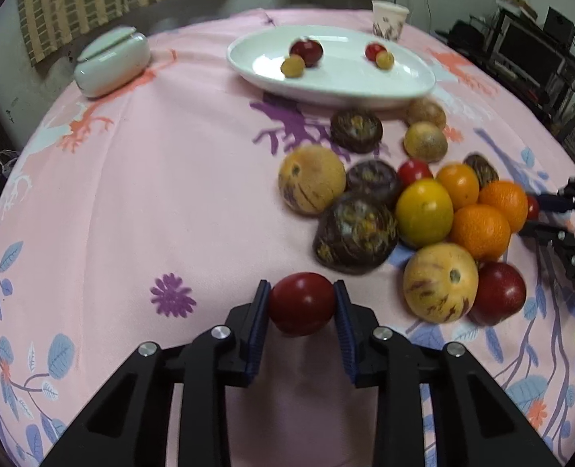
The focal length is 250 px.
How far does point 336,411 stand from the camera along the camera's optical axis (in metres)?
0.098

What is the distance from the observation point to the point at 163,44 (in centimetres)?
32.8

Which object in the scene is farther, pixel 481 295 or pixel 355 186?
pixel 355 186

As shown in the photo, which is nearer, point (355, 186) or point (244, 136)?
point (355, 186)

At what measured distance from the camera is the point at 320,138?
0.185m

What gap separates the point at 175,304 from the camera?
12.3 cm

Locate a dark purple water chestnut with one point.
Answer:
[355,236]

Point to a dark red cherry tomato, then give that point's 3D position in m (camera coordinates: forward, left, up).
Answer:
(301, 309), at (0.100, -0.006, -0.032)

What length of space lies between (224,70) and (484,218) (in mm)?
321

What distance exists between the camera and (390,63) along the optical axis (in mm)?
251

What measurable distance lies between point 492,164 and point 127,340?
1.133 ft

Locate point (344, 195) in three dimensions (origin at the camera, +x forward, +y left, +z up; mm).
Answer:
(128, -30, 20)

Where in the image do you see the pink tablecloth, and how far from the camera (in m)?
(160, 193), 0.161 m

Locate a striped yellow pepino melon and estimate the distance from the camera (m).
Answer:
(441, 282), 0.102 m

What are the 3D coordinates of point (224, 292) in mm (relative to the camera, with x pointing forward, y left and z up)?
(129, 35, -32)

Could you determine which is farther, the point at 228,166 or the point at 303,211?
the point at 228,166

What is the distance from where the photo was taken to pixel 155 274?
131 millimetres

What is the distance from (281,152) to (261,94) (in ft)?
0.325

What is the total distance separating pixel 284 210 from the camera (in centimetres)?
15.7

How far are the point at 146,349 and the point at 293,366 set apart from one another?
7.2cm

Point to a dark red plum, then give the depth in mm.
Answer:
(500, 293), 96 mm

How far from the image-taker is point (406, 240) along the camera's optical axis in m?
0.136
